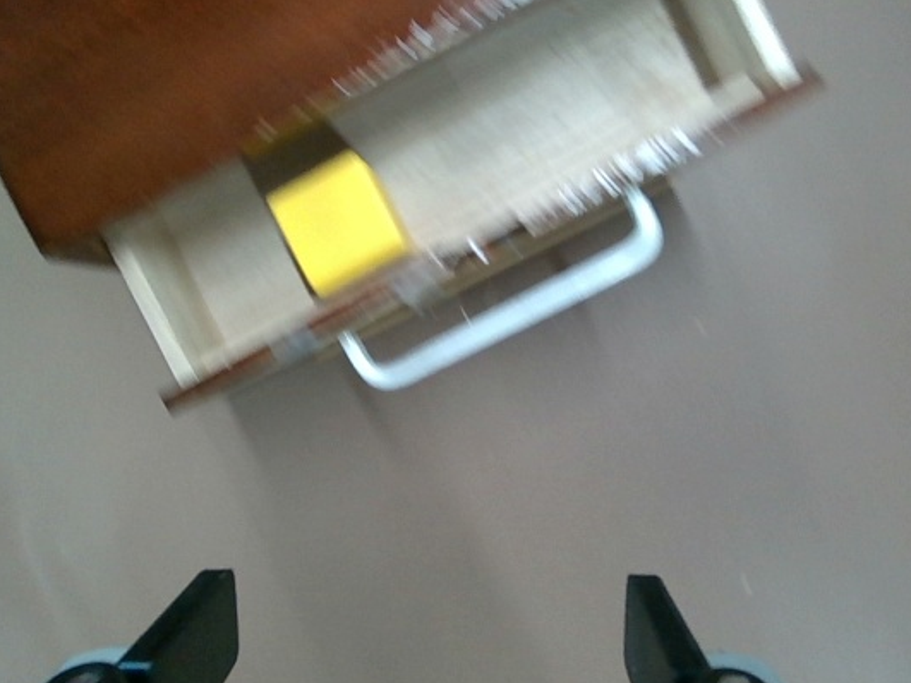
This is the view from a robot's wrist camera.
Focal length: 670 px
The forward distance from the fingertips along the gripper's pointing direction to the block seen at (335,222) is 16.8 cm.
The sideways and vertical offset from the gripper's axis to the block seen at (335,222) is 5.8 cm left and 10.2 cm up.
